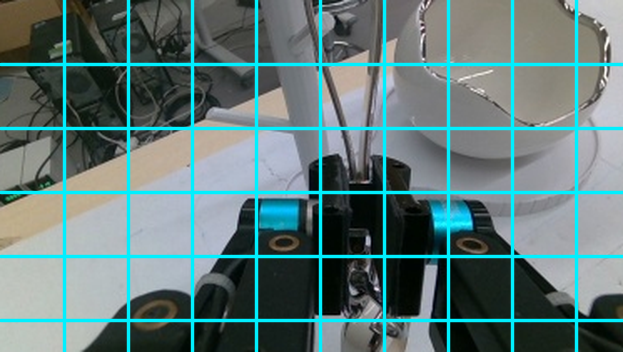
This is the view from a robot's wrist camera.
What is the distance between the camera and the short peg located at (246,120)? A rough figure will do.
about 8 inches
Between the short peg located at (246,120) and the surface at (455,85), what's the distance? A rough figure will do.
about 5 inches
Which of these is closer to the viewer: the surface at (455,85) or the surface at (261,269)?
the surface at (261,269)
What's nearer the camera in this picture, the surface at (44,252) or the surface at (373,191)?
the surface at (373,191)
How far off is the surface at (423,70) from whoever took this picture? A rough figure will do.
about 9 inches
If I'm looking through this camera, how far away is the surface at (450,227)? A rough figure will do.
about 3 inches
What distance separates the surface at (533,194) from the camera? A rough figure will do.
about 10 inches
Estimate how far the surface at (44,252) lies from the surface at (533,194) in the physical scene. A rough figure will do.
about 14 inches
